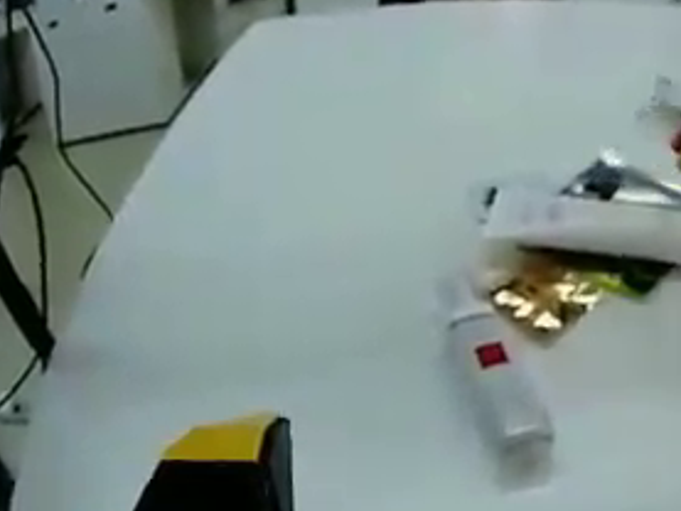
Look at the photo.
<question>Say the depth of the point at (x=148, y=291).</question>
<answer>The depth is 39 cm.</answer>
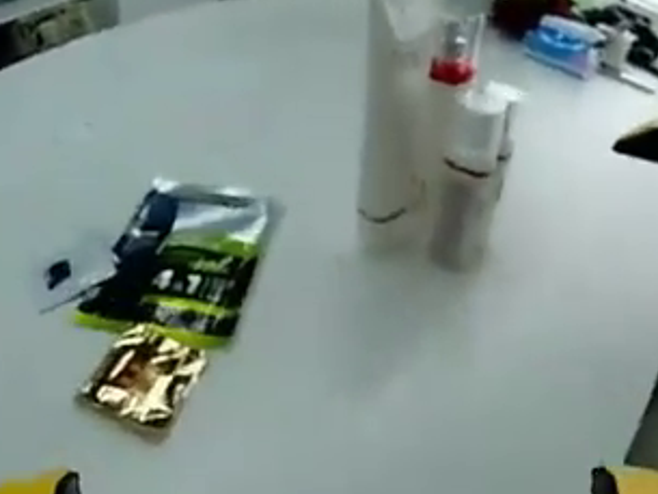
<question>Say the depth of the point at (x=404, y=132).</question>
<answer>The depth is 26 cm.</answer>
